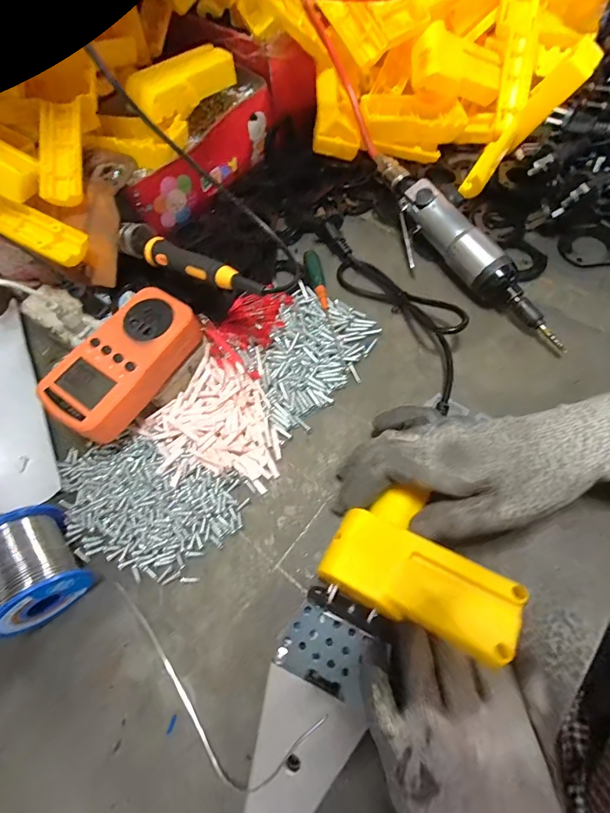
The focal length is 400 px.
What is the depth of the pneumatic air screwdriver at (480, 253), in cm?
38.2
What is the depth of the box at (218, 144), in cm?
43.1
